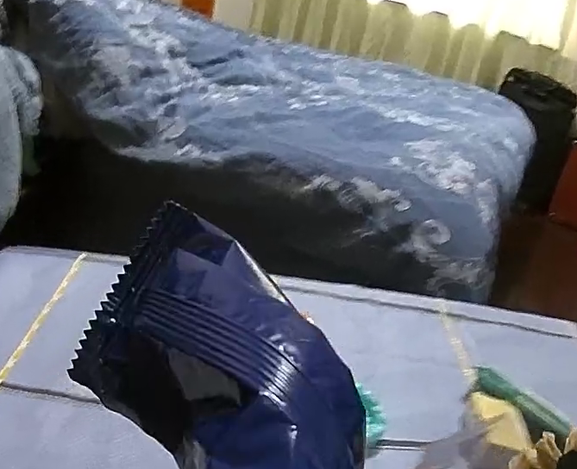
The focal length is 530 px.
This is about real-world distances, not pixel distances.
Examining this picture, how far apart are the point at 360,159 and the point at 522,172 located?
1.598 feet

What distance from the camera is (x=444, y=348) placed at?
0.400m

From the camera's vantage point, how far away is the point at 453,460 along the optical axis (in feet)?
0.940

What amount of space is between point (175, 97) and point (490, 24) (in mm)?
2661

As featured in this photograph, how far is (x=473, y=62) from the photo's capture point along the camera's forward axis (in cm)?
287.6

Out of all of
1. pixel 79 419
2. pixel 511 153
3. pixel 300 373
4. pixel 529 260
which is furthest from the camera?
pixel 529 260

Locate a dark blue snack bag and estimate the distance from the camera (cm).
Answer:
(246,414), 8.6 cm

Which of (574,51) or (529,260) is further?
(574,51)

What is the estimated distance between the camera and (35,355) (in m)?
0.300

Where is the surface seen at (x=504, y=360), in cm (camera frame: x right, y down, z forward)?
(17.9, 9.8, 40.2)

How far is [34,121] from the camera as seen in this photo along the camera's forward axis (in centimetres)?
66.5

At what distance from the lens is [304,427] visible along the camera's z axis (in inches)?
3.37

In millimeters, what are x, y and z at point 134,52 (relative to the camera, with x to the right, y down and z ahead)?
(-221, -278, 731)

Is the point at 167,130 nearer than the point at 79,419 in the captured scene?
No

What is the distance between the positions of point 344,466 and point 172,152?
600mm

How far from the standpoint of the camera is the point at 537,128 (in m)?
2.525

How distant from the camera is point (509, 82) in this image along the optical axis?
2.611 m

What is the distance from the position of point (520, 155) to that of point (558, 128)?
1.851 m
